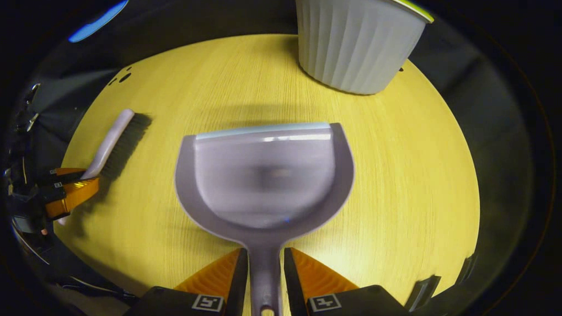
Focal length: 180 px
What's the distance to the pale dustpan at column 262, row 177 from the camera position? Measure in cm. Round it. Looks like 18 cm.
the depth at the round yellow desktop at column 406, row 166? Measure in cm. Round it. Somewhere near 21 cm.
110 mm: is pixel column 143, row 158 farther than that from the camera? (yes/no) Yes
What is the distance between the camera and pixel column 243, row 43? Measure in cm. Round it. About 35 cm.
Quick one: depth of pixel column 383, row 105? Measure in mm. Approximately 261 mm.
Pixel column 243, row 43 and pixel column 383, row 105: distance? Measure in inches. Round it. roughly 14 in
